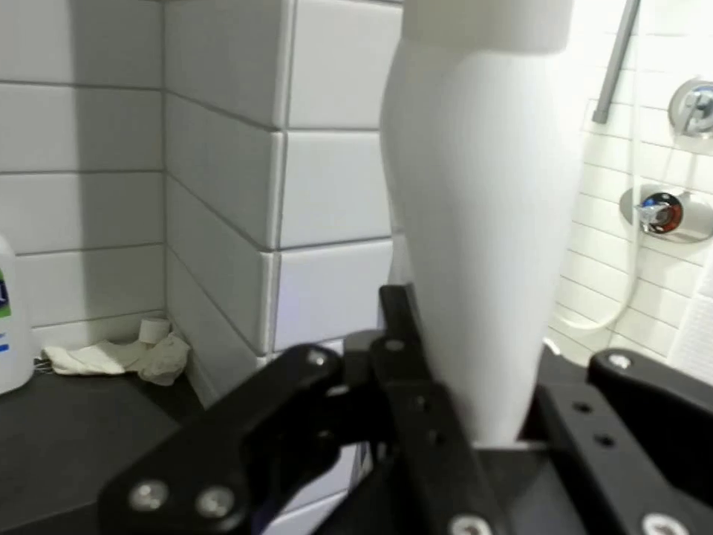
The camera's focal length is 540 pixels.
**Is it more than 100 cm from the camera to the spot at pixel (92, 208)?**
no

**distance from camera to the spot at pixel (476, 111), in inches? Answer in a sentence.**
The distance between the lens and the spot at pixel (476, 111) is 4.0 in.

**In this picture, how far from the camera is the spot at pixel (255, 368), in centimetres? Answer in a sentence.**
The spot at pixel (255, 368) has a depth from the camera of 37.0 cm.

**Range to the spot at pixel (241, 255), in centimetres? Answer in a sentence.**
From the lens, the spot at pixel (241, 255) is about 36.8 cm away.

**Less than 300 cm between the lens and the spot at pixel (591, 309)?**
yes

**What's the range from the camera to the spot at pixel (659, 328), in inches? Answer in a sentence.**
The spot at pixel (659, 328) lies at roughly 50.2 in from the camera.

